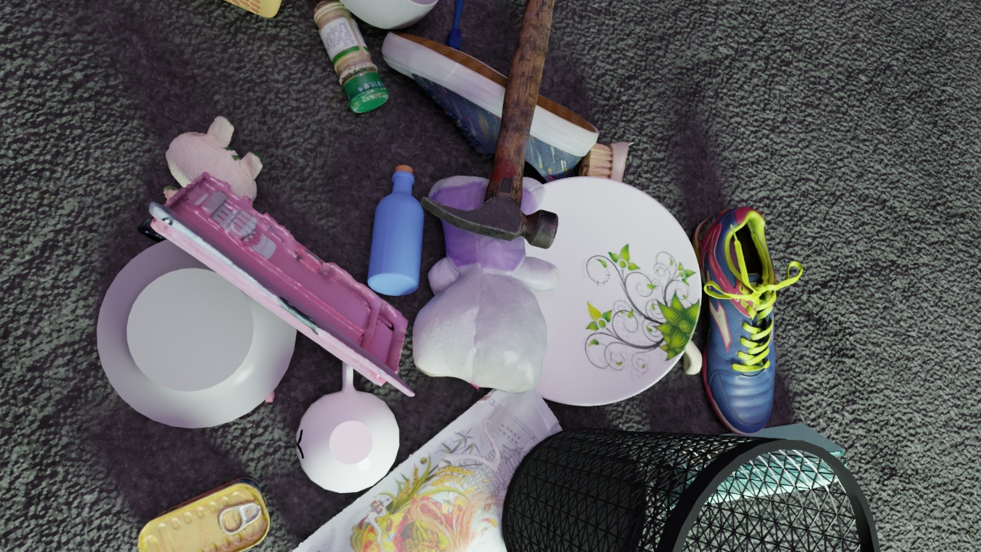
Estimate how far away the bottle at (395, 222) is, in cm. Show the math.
Edges: (406, 165), (392, 296)
Real size across the view ≈ 12.8 cm
Size in pixels = √((406 − 392)² + (296 − 165)²) = 132 px
Focal length ≈ 700 px
Distance = focal length × real size / size in pixels = 700 × 12.8 / 132 = 67.9 cm
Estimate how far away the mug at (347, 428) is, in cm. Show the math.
Edges: (380, 398), (315, 483)
Real size across the view ≈ 9.6 cm
Size in pixels = √((380 − 315)² + (483 − 398)²) = 107 px
Distance = focal length × real size / size in pixels = 700 × 9.6 / 107 = 62.8 cm
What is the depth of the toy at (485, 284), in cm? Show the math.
Edges: (487, 179), (462, 380)
Real size across the view ≈ 19.2 cm
Size in pixels = √((487 − 462)² + (380 − 179)²) = 203 px
Distance = focal length × real size / size in pixels = 700 × 19.2 / 203 = 66.2 cm
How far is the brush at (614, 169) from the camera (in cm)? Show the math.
Edges: (612, 143), (688, 375)
Real size across the view ≈ 26.0 cm
Size in pixels = √((688 − 612)² + (375 − 143)²) = 244 px
Distance = focal length × real size / size in pixels = 700 × 26.0 / 244 = 74.6 cm
